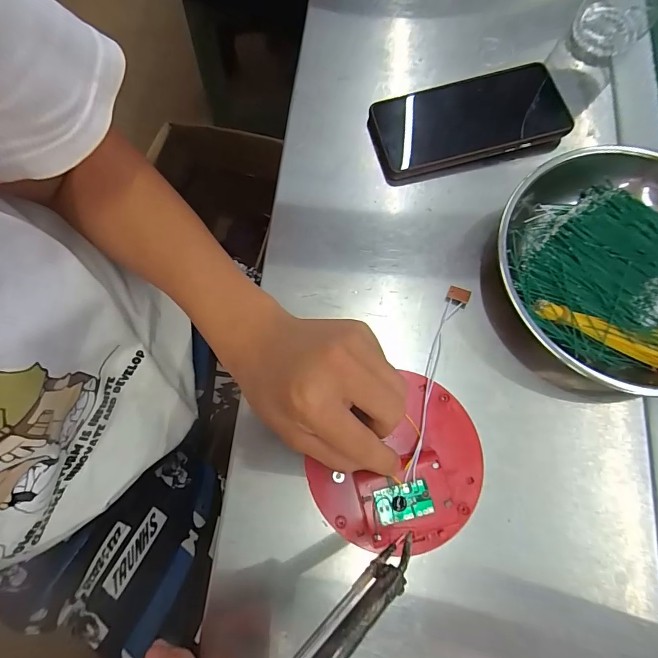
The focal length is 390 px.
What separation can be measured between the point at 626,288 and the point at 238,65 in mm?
1388

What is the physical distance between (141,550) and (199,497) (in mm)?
75

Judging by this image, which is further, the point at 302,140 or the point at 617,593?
the point at 302,140

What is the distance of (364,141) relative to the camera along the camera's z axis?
351 mm

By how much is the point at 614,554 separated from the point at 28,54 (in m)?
0.450

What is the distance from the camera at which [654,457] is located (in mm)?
283

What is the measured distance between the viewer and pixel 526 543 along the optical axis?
0.269 meters

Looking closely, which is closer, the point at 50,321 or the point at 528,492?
the point at 50,321

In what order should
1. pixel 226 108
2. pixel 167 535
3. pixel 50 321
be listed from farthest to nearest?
pixel 226 108, pixel 167 535, pixel 50 321

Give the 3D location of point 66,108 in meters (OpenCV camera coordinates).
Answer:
(-0.146, -0.123, 0.208)

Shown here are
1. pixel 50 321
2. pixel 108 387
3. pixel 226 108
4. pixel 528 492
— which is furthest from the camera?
pixel 226 108

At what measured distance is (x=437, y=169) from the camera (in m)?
0.336

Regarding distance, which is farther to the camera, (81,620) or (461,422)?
(81,620)

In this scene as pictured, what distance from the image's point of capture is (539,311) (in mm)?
293

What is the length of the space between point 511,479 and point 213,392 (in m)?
0.332

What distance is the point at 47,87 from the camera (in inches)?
7.70

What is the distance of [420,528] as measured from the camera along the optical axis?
0.255 m

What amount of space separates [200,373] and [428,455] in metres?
0.288

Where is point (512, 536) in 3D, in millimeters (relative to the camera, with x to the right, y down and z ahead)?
(125, 141, 271)

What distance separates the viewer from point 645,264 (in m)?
0.296

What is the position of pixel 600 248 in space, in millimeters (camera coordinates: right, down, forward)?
(207, -62, 298)

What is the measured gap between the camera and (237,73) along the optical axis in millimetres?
1282

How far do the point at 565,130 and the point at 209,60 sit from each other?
51.14 inches
